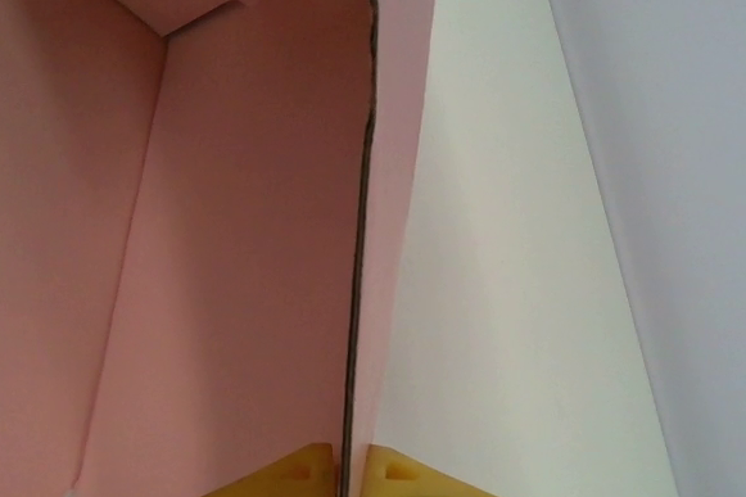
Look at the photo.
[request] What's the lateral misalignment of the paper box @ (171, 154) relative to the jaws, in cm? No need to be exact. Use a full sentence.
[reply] I need to move sideways to line up with the paper box @ (171, 154), and the move is 6cm left.
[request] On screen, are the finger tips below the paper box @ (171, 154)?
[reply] Yes.
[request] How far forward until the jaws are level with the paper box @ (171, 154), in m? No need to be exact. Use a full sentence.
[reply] The forward offset of the paper box @ (171, 154) from the gripper's fingertips along the gripper's axis is 0.11m.
